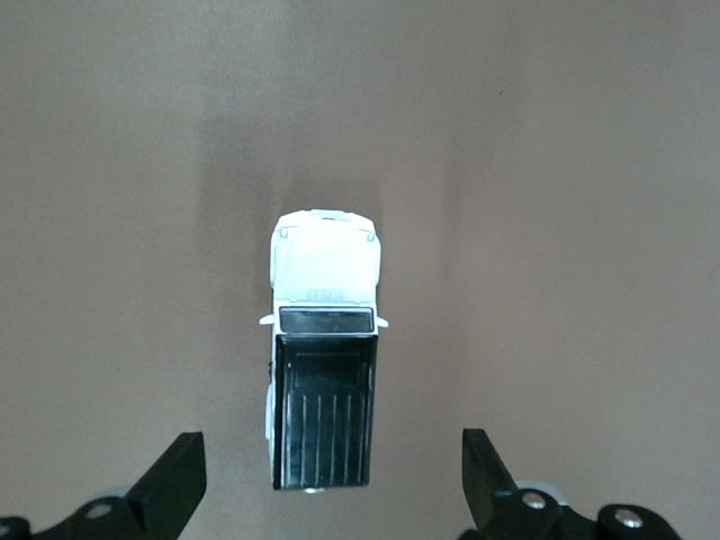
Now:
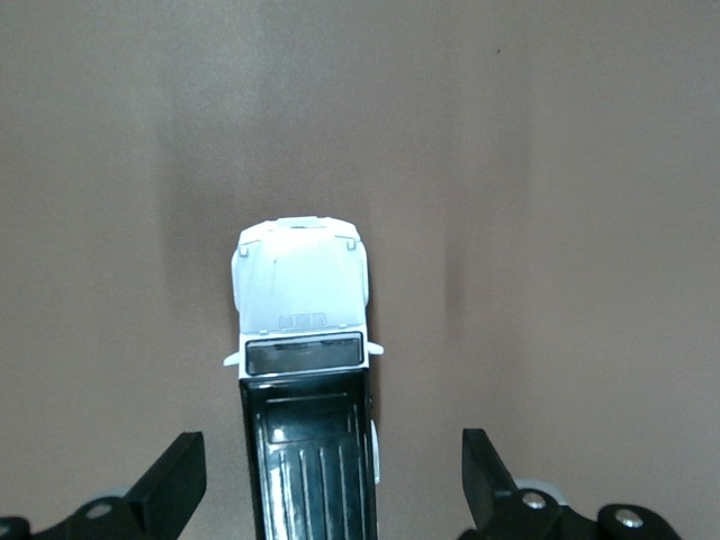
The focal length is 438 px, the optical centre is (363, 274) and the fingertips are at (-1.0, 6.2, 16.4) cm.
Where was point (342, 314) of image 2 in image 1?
[357, 292]
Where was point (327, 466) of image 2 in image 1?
[338, 410]
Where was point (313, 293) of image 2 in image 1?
[336, 273]
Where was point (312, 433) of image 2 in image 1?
[329, 382]
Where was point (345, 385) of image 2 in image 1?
[359, 347]
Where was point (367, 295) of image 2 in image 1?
[378, 278]
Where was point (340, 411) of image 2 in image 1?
[352, 367]
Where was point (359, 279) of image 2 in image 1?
[373, 265]
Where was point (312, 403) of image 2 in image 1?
[331, 358]
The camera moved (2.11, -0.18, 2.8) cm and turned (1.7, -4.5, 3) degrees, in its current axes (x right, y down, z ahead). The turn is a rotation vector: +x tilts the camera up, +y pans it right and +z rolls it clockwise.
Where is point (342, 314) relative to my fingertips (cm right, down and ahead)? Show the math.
Match in image 1: (357, 292)
Lens distortion: small
With the camera's turn undone = (357, 292) rotated by (-1.7, 4.5, -3) degrees = (393, 304)
Shift in x = 393 − 342 = 51 px
Pixels from centre = 393 − 363 = 30 px
Depth = (focal length × move right − pixels from centre × move ahead) ÷ shift = (438 × 2.11 − 30 × 2.8) ÷ 51 = (924.18 − 84) ÷ 51 = 840.18 ÷ 51 = 16.5 cm
Right of the camera = (x − centre x) × depth ÷ focal length = (342 − 363) × 16.5 ÷ 438 = -0.8 cm
Down from the camera = (y − centre y) × depth ÷ focal length = (314 − 274) × 16.5 ÷ 438 = 1.5 cm
From the fingertips = (right, down, depth) − fingertips = (-0.8, 1.5, 16.5) − (-1.0, 6.2, 16.4) = (0.2, -4.7, 0.1) cm
Between the fingers? no
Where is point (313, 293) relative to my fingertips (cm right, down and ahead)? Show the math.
Match in image 1: (336, 273)
Lens distortion: small
With the camera's turn undone = (336, 273) rotated by (-1.7, 4.5, -3) degrees = (371, 287)
Shift in x = 371 − 313 = 58 px
Pixels from centre = 371 − 363 = 8 px
Depth = (focal length × move right − pixels from centre × move ahead) ÷ shift = (438 × 2.11 − 8 × 2.8) ÷ 58 = (924.18 − 22.4) ÷ 58 = 901.78 ÷ 58 = 15.5 cm
Right of the camera = (x − centre x) × depth ÷ focal length = (313 − 363) × 15.5 ÷ 438 = -1.8 cm
Down from the camera = (y − centre y) × depth ÷ focal length = (293 − 274) × 15.5 ÷ 438 = 0.7 cm
From the fingertips = (right, down, depth) − fingertips = (-1.8, 0.7, 15.5) − (-1.0, 6.2, 16.4) = (-0.8, -5.5, -0.9) cm
Between the fingers? no
